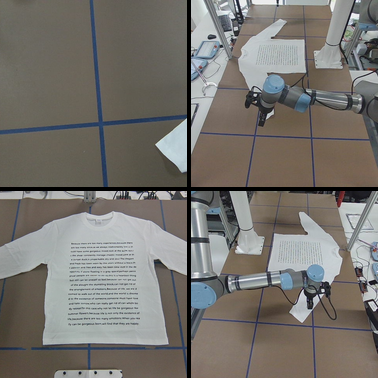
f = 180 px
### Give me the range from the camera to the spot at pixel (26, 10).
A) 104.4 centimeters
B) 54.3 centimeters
B

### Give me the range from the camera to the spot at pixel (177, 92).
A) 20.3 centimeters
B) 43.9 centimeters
B

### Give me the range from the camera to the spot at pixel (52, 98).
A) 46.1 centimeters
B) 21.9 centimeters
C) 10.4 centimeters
A

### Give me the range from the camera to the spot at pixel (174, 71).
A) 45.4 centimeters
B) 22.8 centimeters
A

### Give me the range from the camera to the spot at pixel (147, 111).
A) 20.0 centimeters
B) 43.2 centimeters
B

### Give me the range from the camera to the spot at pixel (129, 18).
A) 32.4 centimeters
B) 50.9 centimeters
B

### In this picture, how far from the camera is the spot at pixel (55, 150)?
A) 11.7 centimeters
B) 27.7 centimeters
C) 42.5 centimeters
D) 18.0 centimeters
C

